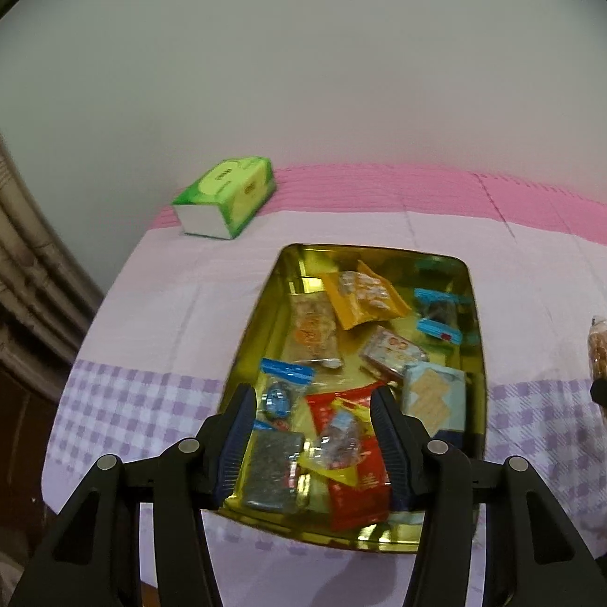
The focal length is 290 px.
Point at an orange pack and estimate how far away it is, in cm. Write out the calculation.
Location: (364, 299)
Opposite edges: (332, 306), (391, 285)
Size in pixels = √((391 − 332)² + (306 − 285)²) = 63 px
True size ≈ 5.5 cm
Distance from the camera = focal length × true size ÷ size in pixels = 290 × 5.5 ÷ 63 = 25.3 cm
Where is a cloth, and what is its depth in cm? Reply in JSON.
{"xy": [161, 289], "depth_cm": 32.4}
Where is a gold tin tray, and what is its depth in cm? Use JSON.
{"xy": [259, 327], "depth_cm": 23.1}
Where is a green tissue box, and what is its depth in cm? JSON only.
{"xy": [229, 196], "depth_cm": 32.8}
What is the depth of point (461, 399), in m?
0.183
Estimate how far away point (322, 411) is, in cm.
20.7
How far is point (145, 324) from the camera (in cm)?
29.5
